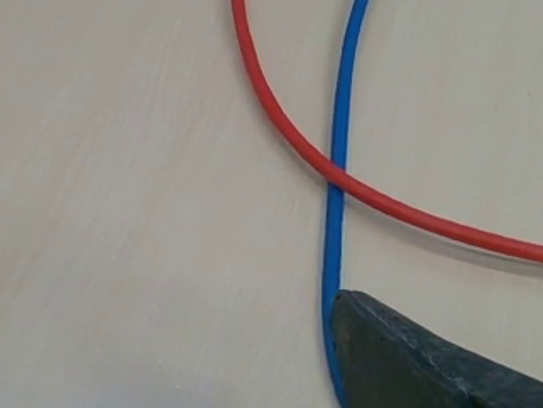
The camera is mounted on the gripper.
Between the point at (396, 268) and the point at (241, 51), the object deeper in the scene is the point at (241, 51).
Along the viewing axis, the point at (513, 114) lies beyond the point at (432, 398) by 173 millimetres.
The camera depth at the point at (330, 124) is 266 millimetres.
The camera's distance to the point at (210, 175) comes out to 250 millimetres.
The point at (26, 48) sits 284 millimetres from the camera.
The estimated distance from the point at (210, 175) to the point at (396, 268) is 75 millimetres.
